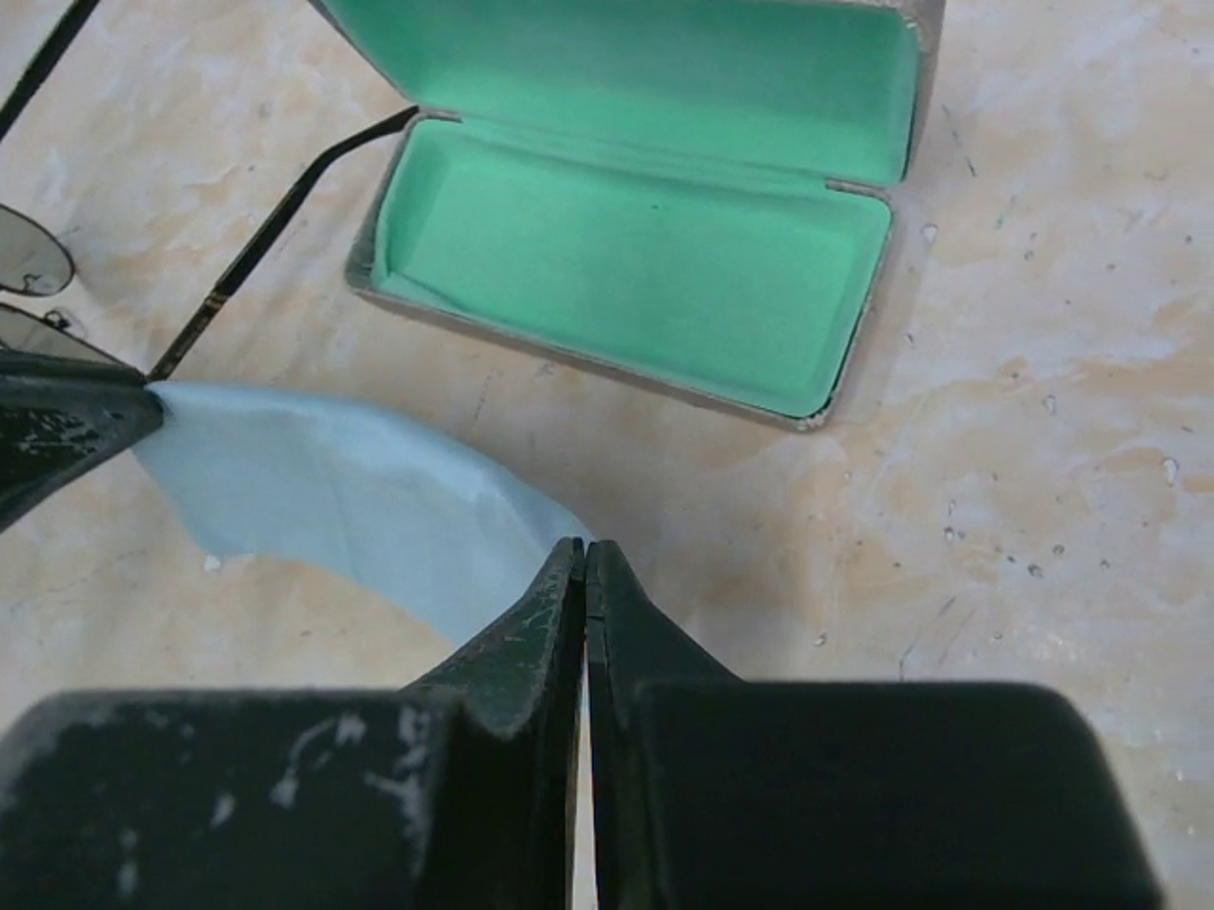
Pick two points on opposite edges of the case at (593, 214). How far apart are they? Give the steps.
Actual size ≈ 16.2 cm
Edge pixels: (368, 214), (890, 214)
Size in the image = 890 - 368 = 522 px
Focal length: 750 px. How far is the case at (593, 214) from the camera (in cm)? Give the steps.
Distance from the camera = focal length × actual size / size in the image = 750 × 16.2 / 522 = 23.3 cm
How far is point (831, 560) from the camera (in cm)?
19.5
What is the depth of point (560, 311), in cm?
23.1
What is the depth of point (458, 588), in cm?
17.5
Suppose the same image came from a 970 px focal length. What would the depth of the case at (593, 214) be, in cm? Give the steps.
Distance from the camera = focal length × actual size / size in the image = 970 × 16.2 / 522 = 30.1 cm
